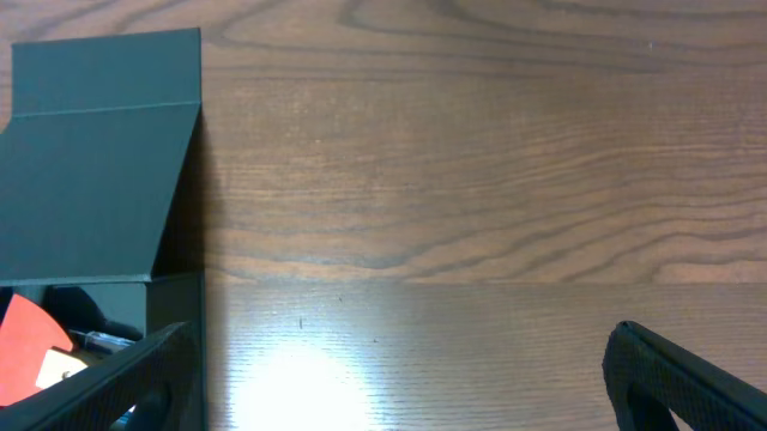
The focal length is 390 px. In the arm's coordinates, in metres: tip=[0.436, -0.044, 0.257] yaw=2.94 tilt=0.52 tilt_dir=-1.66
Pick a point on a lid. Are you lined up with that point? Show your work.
Lid: pixel (97, 135)
Where the gripper would land: (399, 278)
Gap right in the picture ≈ -0.293 m
Gap up in the picture ≈ 0.134 m
Picture right, in the arm's axes = (cos(yaw), sin(yaw)) = (cos(2.94), sin(2.94)) = (-0.980, 0.200)
Picture up, in the arm's axes = (-sin(yaw), cos(yaw)) = (-0.200, -0.980)
Move = gap right × picture right + gap up × picture up = -0.293 × (-0.980, 0.200) + 0.134 × (-0.200, -0.980) = (0.260, -0.190) m
Target = tip + move = (0.436, -0.044) + (0.260, -0.190) = (0.696, -0.234) m
Length of the move = √(0.260² + (-0.190)²) = 0.322 m
Lined up (within 0.02 m)? 0.322 ≥ 0.02, so no
